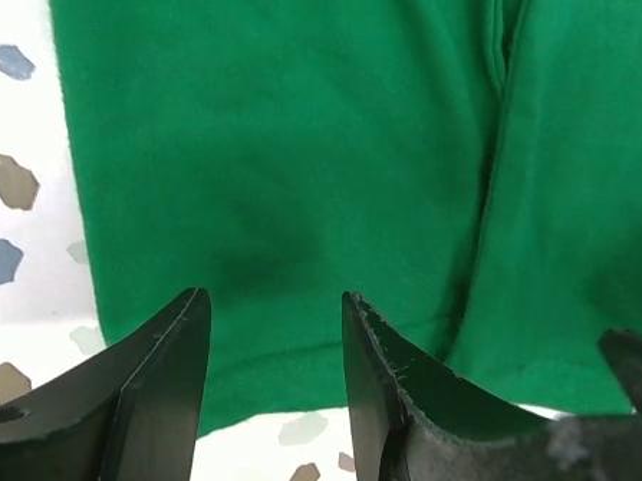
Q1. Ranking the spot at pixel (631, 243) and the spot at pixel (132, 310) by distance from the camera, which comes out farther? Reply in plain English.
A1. Of the pair the spot at pixel (631, 243) and the spot at pixel (132, 310), the one farther out is the spot at pixel (631, 243).

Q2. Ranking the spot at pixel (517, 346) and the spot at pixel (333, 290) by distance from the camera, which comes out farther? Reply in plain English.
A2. Of the pair the spot at pixel (517, 346) and the spot at pixel (333, 290), the one farther out is the spot at pixel (517, 346).

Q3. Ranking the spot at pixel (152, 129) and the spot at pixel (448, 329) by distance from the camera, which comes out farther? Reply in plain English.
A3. Of the pair the spot at pixel (152, 129) and the spot at pixel (448, 329), the one farther out is the spot at pixel (448, 329).

